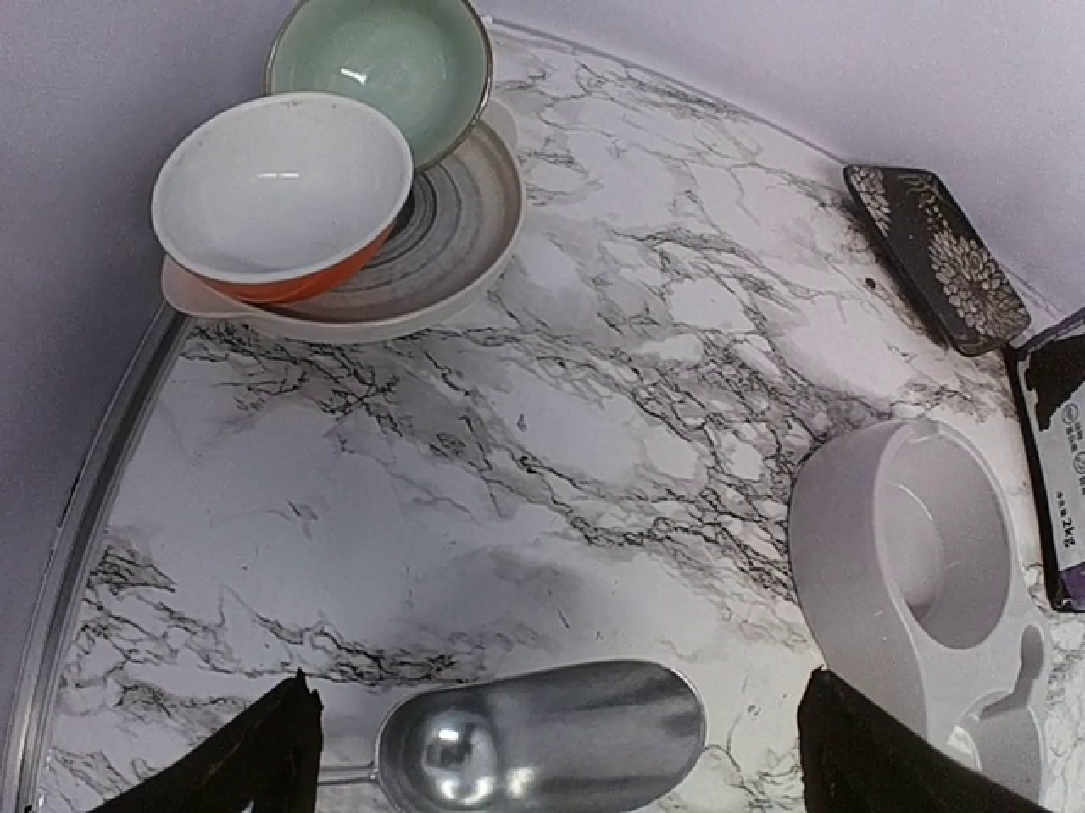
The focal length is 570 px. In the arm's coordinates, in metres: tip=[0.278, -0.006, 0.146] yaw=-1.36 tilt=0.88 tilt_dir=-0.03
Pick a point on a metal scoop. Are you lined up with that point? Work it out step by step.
Metal scoop: pixel (585, 737)
Going straight down, the gripper lands at: (482, 688)
Gap right in the picture ≈ 0.034 m
Gap up in the picture ≈ -0.018 m
Picture right, in the arm's axes = (cos(yaw), sin(yaw)) = (cos(-1.36), sin(-1.36)) = (0.209, -0.978)
Picture up, in the arm's axes = (-sin(yaw), cos(yaw)) = (0.978, 0.209)
Move = gap right × picture right + gap up × picture up = 0.034 × (0.209, -0.978) + (-0.018) × (0.978, 0.209) = (-0.010, -0.037) m
Target = tip + move = (0.278, -0.006) + (-0.010, -0.037) = (0.268, -0.043) m
Distance to move = √((-0.010)² + (-0.037)²) = 0.038 m
Lined up (within 0.02 m)? 0.038 ≥ 0.02, so no
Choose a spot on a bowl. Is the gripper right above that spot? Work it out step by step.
Bowl: pixel (283, 190)
Going straight down, the gripper lands at: (482, 688)
Gap right in the picture ≈ -0.104 m
Gap up in the picture ≈ 0.209 m
Picture right, in the arm's axes = (cos(yaw), sin(yaw)) = (cos(-1.36), sin(-1.36)) = (0.209, -0.978)
Picture up, in the arm's axes = (-sin(yaw), cos(yaw)) = (0.978, 0.209)
Move = gap right × picture right + gap up × picture up = -0.104 × (0.209, -0.978) + 0.209 × (0.978, 0.209) = (0.183, 0.145) m
Target = tip + move = (0.278, -0.006) + (0.183, 0.145) = (0.461, 0.139) m
Distance to move = √(0.183² + 0.145²) = 0.233 m
Lined up (within 0.02 m)? 0.233 ≥ 0.02, so no
